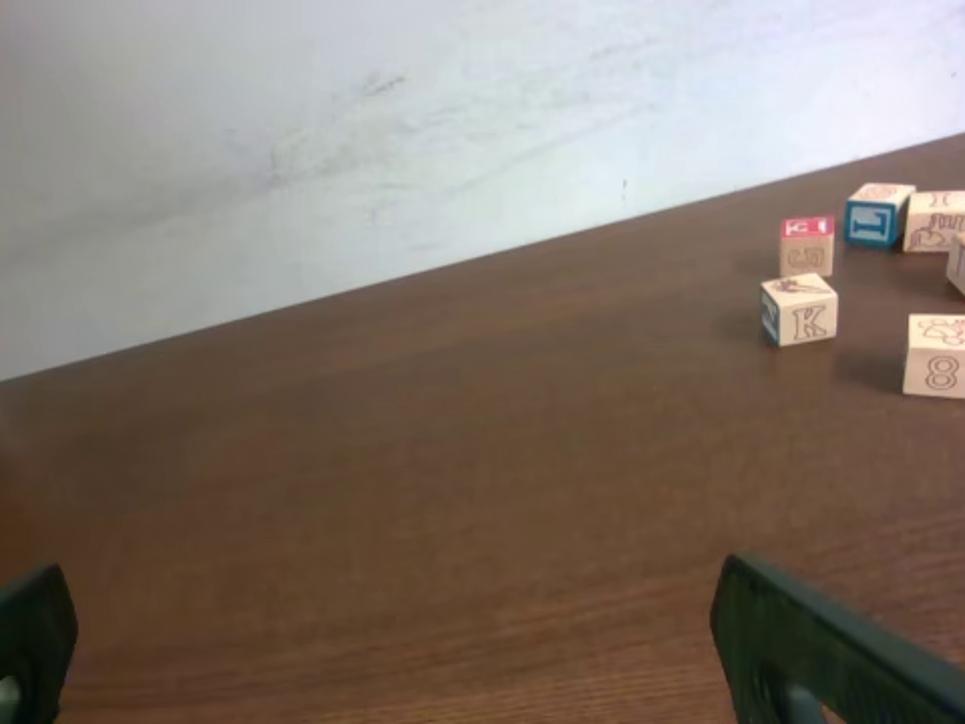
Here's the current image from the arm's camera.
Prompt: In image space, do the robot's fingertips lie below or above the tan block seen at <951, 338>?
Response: In the image, the robot's fingertips are below the tan block seen at <951, 338>.

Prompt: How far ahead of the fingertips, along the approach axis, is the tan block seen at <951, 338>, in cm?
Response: 20.9 centimetres ahead.

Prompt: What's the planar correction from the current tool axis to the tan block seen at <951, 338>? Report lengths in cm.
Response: Move 26.1 centimetres right and 5.1 centimetres down.

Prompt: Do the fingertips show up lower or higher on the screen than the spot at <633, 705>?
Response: The fingertips are higher in the shot.

